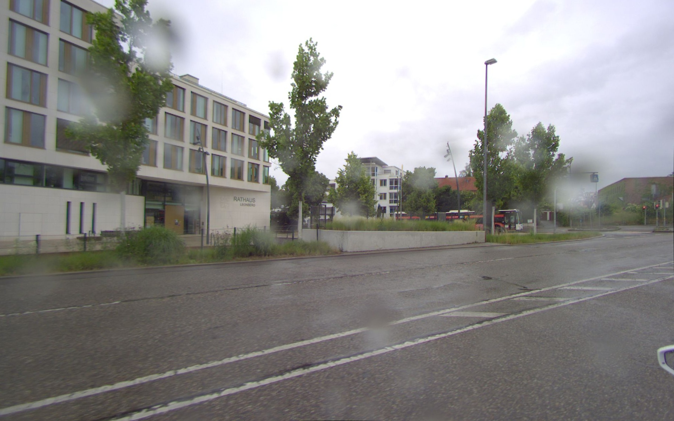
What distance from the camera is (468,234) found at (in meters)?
18.2

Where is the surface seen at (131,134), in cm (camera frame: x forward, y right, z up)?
(968, -582, 213)

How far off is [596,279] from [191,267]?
9906mm

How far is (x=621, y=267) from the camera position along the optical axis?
988 cm

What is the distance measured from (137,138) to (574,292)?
11.5 metres

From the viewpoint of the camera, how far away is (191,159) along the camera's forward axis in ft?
135

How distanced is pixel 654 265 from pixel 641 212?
2311 inches

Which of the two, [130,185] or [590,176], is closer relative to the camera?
[130,185]

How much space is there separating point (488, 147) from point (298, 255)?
567 inches

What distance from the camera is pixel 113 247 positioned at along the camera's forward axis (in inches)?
378

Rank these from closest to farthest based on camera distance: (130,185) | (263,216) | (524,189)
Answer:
1. (130,185)
2. (524,189)
3. (263,216)

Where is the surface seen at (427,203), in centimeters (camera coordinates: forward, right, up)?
(4576, 1165, 121)

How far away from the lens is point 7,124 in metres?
26.4

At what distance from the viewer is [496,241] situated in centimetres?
1814

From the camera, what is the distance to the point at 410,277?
815 cm

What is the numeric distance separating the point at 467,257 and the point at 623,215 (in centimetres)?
5986

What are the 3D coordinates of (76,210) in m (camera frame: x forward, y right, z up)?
(31.16, -23.76, 0.24)

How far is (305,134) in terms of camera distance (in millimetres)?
13535

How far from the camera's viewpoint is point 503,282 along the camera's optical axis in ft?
24.5

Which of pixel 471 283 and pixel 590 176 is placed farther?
pixel 590 176

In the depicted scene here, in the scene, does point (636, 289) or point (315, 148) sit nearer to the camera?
point (636, 289)

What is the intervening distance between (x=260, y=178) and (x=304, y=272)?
44.9 metres

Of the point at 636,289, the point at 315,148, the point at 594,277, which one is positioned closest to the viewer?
the point at 636,289
